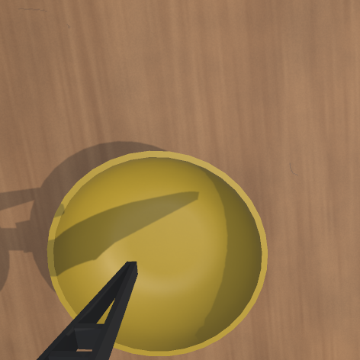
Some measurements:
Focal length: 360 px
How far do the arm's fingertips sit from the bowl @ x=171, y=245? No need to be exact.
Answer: 10 cm
